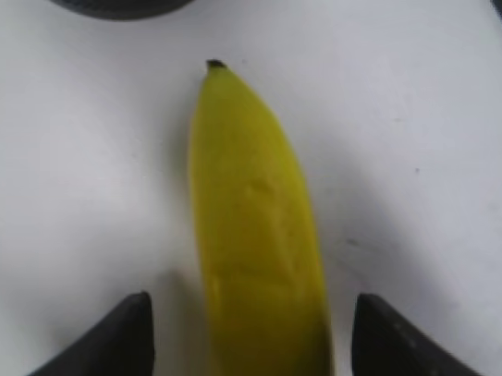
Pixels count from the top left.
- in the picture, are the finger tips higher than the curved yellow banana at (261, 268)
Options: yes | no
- no
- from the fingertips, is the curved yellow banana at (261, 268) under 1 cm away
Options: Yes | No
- No
